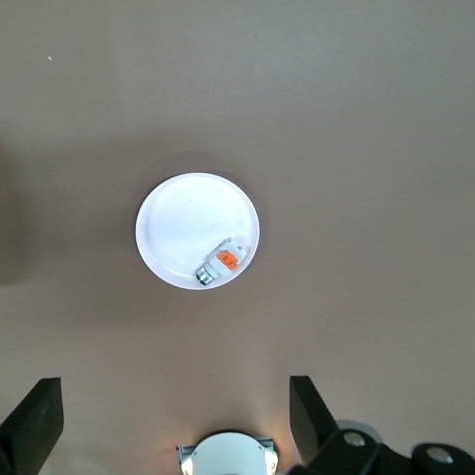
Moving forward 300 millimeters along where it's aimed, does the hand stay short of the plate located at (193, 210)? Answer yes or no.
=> yes
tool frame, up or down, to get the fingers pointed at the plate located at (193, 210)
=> up
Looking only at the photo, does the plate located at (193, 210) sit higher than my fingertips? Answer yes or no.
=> yes
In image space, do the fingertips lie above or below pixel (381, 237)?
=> below
